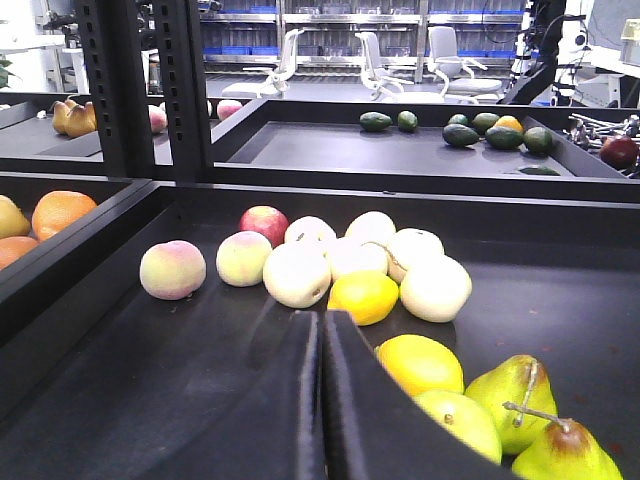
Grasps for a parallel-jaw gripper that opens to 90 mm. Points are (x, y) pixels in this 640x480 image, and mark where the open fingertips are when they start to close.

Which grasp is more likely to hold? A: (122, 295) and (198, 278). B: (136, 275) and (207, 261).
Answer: B

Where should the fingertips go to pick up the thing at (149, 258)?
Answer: [[137, 276], [208, 262]]

